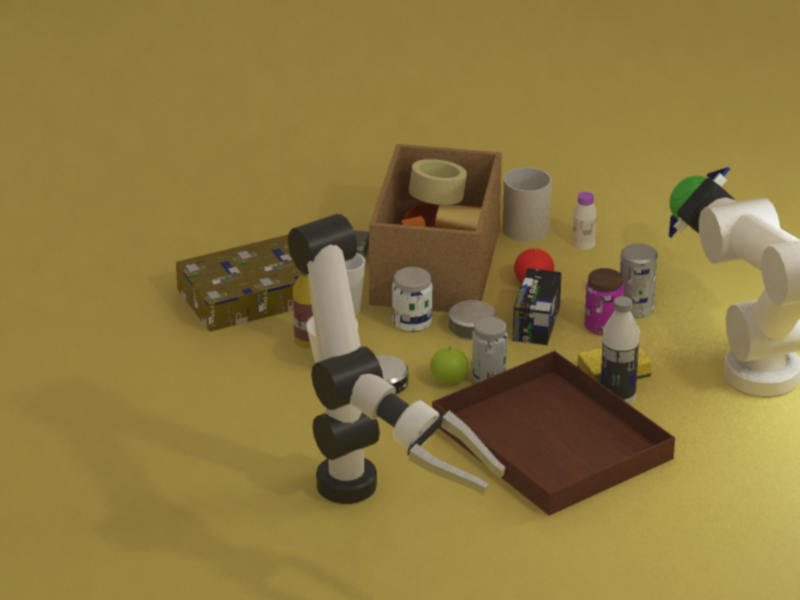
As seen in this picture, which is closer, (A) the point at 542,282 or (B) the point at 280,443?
(B) the point at 280,443

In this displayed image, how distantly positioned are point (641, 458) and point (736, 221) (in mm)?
478

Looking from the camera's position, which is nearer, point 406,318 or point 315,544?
point 315,544

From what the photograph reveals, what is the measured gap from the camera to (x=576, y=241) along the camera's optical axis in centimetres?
476.4

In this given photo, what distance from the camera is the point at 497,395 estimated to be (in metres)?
4.358

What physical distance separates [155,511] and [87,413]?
0.305 metres

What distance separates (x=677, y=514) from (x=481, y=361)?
475mm

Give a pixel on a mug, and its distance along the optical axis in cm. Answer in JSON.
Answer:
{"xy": [526, 204], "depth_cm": 474.5}

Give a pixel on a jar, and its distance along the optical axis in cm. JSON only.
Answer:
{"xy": [488, 348], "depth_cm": 433.6}

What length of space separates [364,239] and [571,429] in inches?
26.55

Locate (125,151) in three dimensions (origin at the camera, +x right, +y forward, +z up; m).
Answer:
(-0.550, 5.078, 0.298)

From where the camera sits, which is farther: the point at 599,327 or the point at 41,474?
the point at 599,327

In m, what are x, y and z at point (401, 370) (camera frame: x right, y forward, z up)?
(0.003, 4.364, -0.121)

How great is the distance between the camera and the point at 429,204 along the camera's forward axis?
4.733 meters

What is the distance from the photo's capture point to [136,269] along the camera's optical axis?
4703 millimetres

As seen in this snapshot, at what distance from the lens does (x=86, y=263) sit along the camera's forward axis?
15.487 ft

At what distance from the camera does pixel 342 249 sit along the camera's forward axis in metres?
3.929

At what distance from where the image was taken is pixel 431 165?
15.494ft

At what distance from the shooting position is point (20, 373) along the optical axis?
14.486ft
